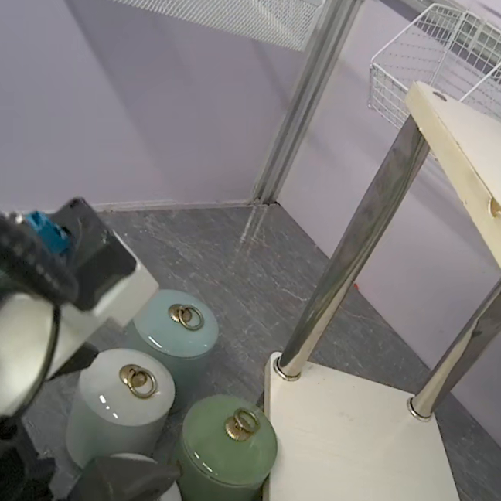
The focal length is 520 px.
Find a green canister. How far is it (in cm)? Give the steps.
Position in the image: (226, 447)
Endpoints: (176, 458), (263, 482)
Span in the image = √((263 - 176)² + (482 - 458)²) = 90 px
True span ≈ 6.8 cm
Distance from the camera = focal length × true span / span in the image = 520 × 6.8 / 90 = 39.3 cm
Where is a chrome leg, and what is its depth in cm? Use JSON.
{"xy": [499, 308], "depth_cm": 50.1}
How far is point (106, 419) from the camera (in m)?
0.381
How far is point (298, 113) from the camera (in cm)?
84.7
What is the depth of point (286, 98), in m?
0.839
